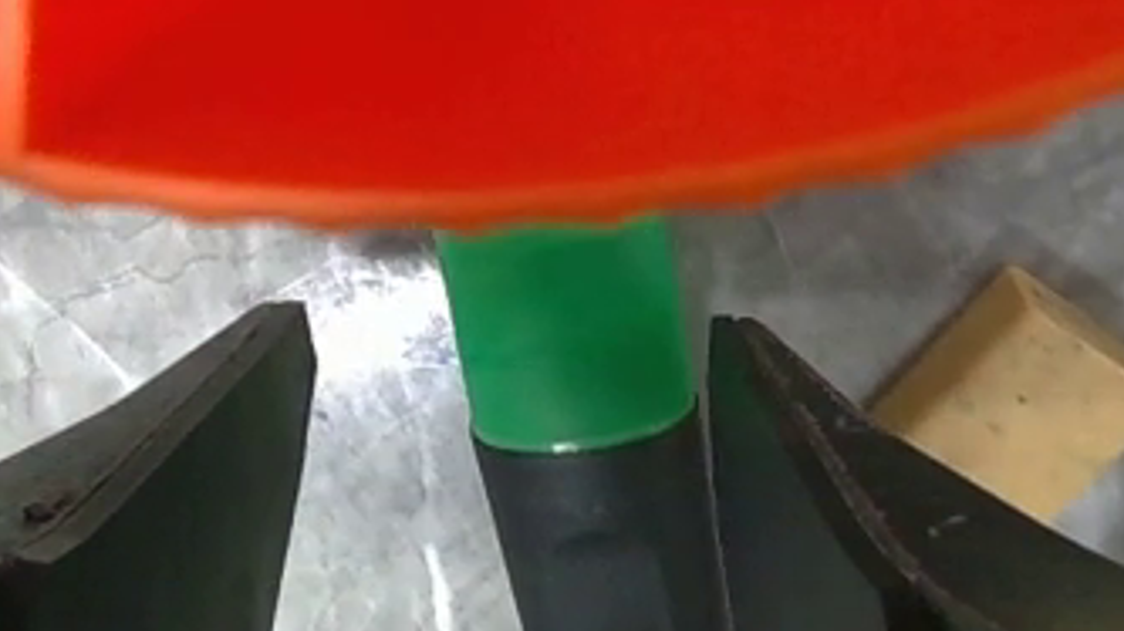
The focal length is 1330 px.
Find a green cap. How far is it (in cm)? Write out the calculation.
Location: (568, 312)
Endpoints: (460, 351), (683, 312)
Size in pixels = sqrt((683 - 460)^2 + (351 - 312)^2) = 226 px
Physical size: about 2.6 cm
Distance = focal length * physical size / size in pixels = 1330 * 2.6 / 226 = 15.3 cm
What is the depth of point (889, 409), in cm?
16.0
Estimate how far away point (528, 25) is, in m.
0.08
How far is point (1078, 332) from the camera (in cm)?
14.7
